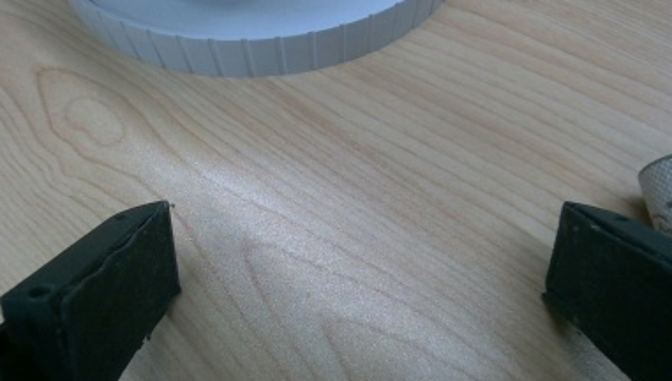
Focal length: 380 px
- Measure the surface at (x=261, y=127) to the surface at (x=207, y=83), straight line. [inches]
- about 1.0in
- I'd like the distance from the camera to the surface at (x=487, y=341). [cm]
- about 9.0cm
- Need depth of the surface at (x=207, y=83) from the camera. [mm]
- about 124mm
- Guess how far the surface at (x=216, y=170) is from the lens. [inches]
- about 4.3in
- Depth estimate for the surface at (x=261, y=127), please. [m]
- about 0.117m
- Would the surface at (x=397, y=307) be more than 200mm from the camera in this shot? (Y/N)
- N
